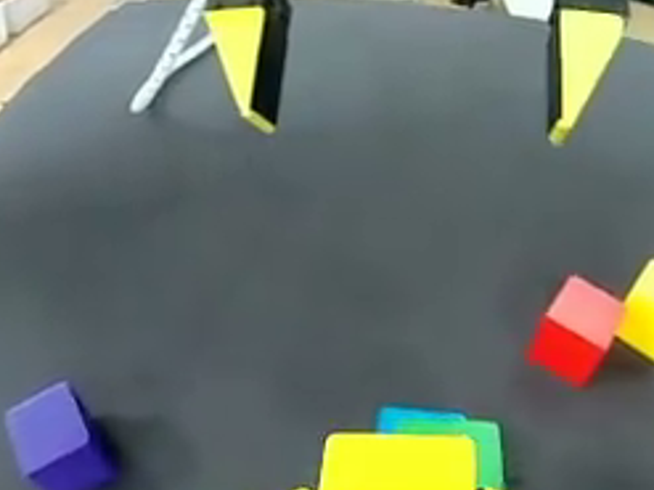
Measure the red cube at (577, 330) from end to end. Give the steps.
Physical span ~ 4.0 cm
Endpoints: (556, 372), (599, 290)
Span in the image = sqrt((599 - 556)**2 + (372 - 290)**2) = 93 px
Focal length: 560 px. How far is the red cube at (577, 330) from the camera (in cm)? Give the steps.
Distance from the camera = focal length * physical span / span in the image = 560 * 4.0 / 93 = 24.1 cm
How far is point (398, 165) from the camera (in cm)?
33.1
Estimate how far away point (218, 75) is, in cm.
39.3
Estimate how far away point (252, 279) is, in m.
0.261
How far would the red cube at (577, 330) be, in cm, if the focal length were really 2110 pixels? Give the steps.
Distance from the camera = focal length * physical span / span in the image = 2110 * 4.0 / 93 = 90.8 cm
